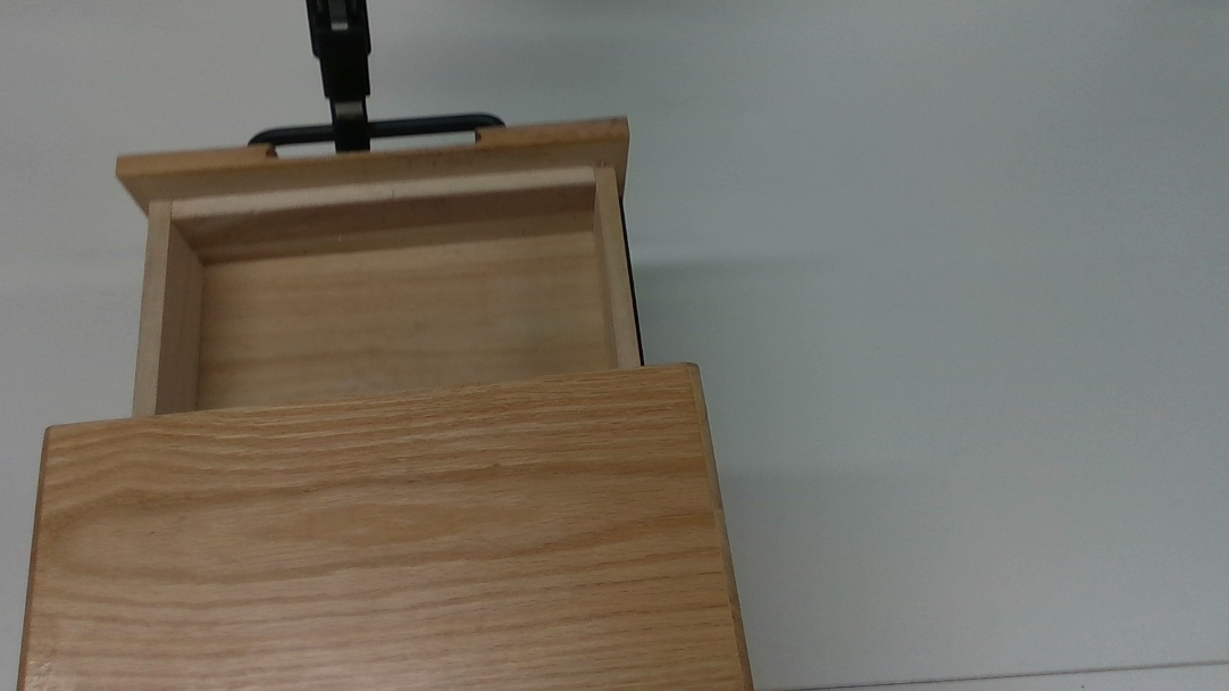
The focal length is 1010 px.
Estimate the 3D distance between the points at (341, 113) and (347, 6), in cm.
7.3
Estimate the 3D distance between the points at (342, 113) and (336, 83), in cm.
2.8
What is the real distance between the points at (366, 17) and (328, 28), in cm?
4.9
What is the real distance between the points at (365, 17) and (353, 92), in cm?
4.5
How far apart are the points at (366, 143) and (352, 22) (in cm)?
10.1
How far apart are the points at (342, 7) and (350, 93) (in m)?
0.057
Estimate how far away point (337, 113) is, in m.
0.627
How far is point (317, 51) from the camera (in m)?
0.608
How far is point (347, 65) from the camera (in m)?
0.585
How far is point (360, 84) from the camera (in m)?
0.601
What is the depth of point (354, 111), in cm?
62.9
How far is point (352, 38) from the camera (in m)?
0.568
